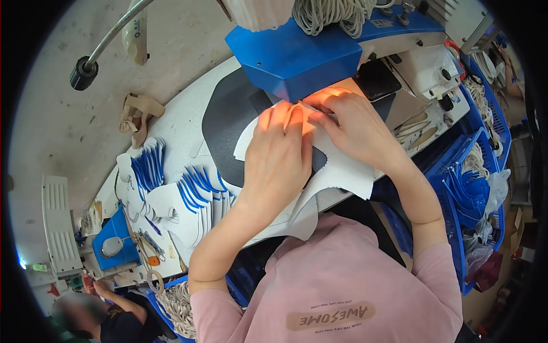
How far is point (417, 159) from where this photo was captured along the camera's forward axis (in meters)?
0.704

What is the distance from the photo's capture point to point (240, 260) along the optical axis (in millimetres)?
739

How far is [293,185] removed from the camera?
192mm

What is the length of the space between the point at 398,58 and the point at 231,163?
0.304 metres

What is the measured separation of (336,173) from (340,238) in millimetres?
213

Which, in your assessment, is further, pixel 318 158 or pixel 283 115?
pixel 318 158

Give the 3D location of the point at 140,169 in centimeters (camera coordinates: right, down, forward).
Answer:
(-41.7, -2.9, 41.7)

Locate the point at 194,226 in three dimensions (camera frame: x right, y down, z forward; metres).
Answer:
(-0.209, 0.120, 0.399)

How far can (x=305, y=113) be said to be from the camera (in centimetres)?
22.8

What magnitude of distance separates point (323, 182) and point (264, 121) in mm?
102

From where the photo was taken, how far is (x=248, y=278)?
27.04 inches

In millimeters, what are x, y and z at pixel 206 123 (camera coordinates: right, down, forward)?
(-115, -91, 260)

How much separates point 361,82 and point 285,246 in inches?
15.77

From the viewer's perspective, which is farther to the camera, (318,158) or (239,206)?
(318,158)

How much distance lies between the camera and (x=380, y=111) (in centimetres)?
21.8

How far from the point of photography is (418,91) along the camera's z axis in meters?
0.191

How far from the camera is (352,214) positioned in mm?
503

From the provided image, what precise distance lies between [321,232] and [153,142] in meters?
0.582

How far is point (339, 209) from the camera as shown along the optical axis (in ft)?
1.648

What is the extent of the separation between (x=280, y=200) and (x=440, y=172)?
2.007 feet
